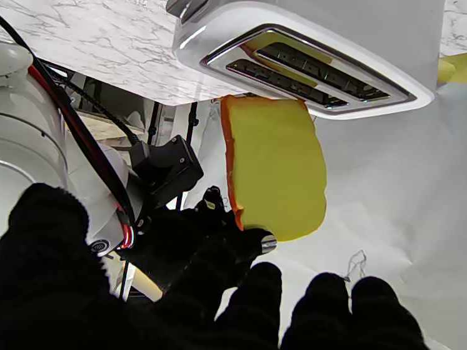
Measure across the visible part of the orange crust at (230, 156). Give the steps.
Real span ≈ 10.8 cm
Endpoints: (227, 96), (234, 216)
Span in the image = sqrt((234 - 227)^2 + (216 - 96)^2) = 120 px
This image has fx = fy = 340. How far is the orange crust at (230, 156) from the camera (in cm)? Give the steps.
Distance = focal length * real span / span in the image = 340 * 10.8 / 120 = 30.6 cm
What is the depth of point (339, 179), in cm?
86.9
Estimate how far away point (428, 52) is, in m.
0.28
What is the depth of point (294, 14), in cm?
20.4
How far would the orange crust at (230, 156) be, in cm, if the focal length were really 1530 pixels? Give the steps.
Distance = focal length * real span / span in the image = 1530 * 10.8 / 120 = 137.7 cm
